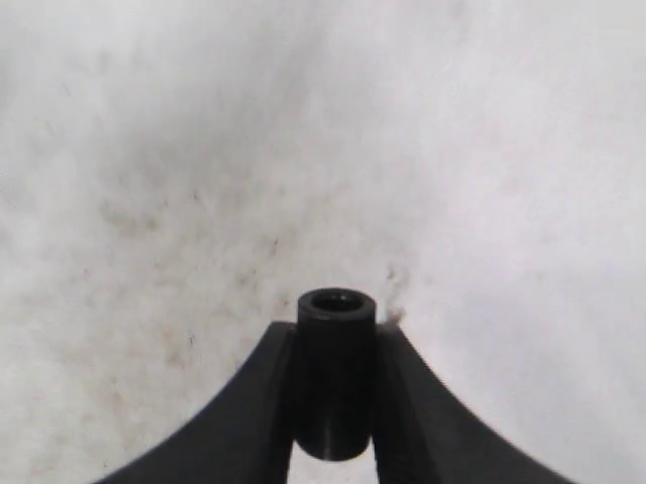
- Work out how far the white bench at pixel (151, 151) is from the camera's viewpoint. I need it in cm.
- 25.0 centimetres
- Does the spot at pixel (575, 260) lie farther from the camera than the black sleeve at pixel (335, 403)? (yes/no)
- yes
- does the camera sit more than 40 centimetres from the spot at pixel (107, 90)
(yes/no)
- no
